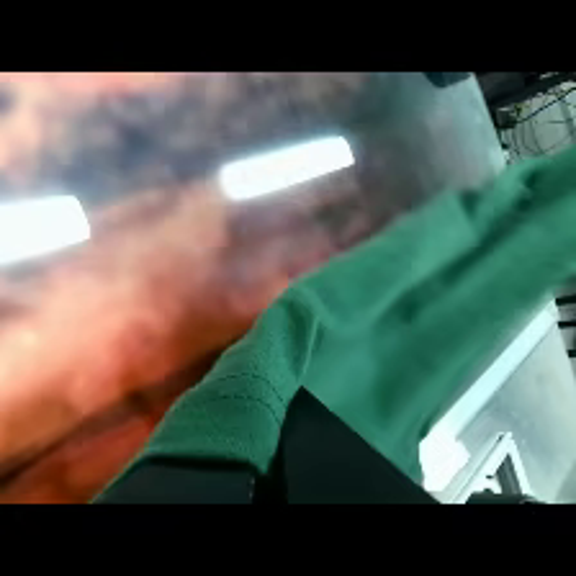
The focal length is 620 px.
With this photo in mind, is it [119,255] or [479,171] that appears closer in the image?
[119,255]

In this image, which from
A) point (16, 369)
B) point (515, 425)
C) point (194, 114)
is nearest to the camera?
point (16, 369)

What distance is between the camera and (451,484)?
822mm

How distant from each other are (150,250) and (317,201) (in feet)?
0.796

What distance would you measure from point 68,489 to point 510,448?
70.5 centimetres

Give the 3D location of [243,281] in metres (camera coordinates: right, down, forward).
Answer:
(-0.025, -0.016, 0.602)

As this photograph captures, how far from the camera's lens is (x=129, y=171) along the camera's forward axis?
538 mm

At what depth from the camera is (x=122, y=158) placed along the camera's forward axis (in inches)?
21.10

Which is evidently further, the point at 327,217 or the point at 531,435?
the point at 531,435

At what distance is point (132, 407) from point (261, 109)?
360 mm

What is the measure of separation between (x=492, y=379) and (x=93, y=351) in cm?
66.7

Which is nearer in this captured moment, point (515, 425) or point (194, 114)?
point (194, 114)

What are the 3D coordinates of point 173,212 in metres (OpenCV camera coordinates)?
(-0.086, -0.078, 0.561)

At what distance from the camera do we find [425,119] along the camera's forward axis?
919 millimetres

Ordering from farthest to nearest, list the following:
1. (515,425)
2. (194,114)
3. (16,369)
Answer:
1. (515,425)
2. (194,114)
3. (16,369)

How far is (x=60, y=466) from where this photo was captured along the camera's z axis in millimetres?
448

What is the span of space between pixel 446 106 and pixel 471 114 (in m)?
0.084

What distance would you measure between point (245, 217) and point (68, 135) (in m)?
0.192

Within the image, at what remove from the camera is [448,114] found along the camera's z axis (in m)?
0.972

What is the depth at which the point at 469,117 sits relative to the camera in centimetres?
102.0

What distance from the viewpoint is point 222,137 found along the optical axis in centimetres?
62.5

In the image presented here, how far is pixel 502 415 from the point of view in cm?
95.2

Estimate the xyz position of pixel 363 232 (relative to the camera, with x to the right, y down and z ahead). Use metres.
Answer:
(0.117, -0.080, 0.757)
